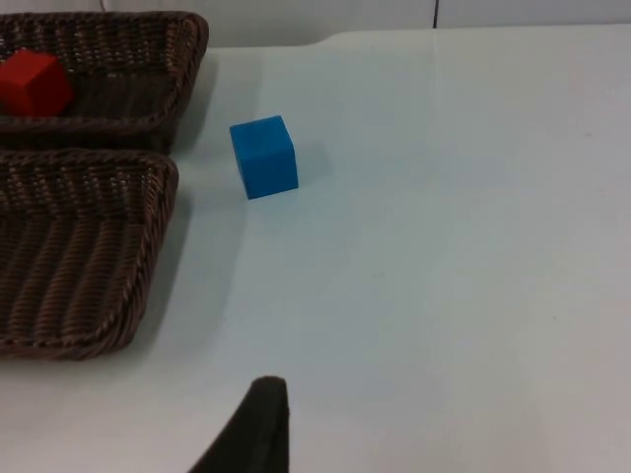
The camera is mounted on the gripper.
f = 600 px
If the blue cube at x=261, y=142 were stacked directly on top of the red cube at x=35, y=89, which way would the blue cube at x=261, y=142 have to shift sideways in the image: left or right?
left
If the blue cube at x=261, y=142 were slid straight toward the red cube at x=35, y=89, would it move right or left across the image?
left
